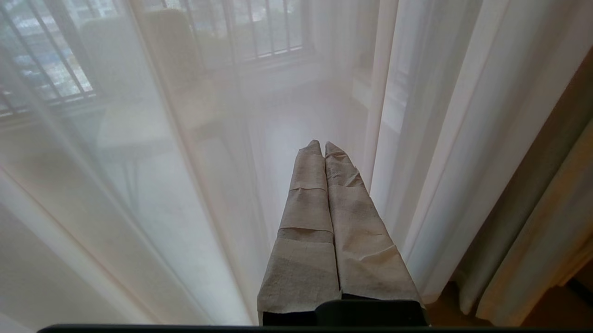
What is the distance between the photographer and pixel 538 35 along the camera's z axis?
0.459m

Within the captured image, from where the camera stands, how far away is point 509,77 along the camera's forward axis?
0.497 m

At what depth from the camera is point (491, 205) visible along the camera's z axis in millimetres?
711

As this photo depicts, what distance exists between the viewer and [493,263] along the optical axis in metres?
0.878

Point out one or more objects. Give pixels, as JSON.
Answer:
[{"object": "sheers", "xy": [139, 208]}]

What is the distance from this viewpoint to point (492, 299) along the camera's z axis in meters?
0.954

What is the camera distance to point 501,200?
75.0 cm

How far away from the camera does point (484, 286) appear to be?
0.932 meters

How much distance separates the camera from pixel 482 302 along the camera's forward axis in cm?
97.6
